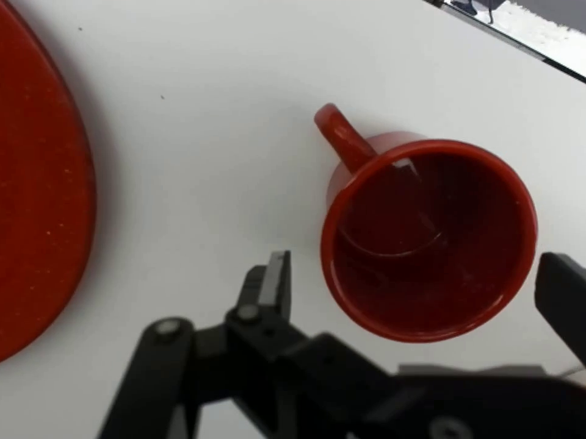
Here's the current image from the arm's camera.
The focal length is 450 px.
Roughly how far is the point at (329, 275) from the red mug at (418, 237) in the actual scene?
91 millimeters

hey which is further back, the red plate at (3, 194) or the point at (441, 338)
the red plate at (3, 194)

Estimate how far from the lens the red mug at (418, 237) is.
266 millimeters

